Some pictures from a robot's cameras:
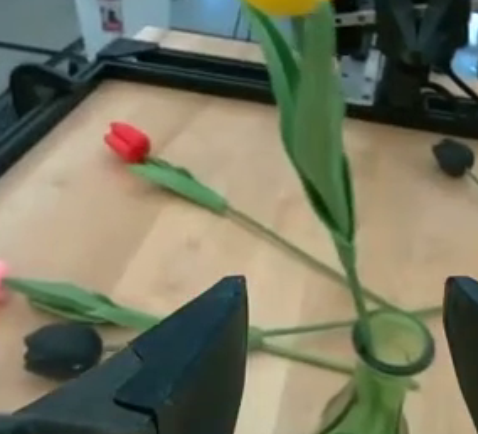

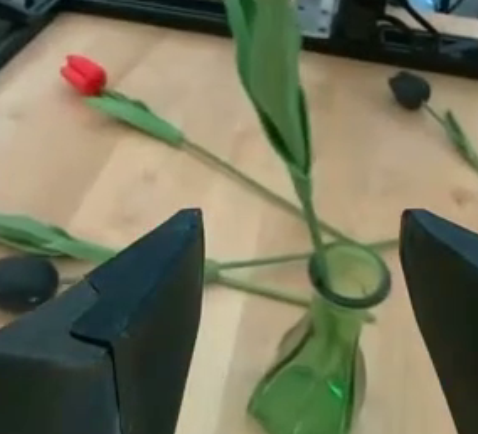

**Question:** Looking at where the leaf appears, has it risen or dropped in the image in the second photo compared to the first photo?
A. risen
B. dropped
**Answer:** A

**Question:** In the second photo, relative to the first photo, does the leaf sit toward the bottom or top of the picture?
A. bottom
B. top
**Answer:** B

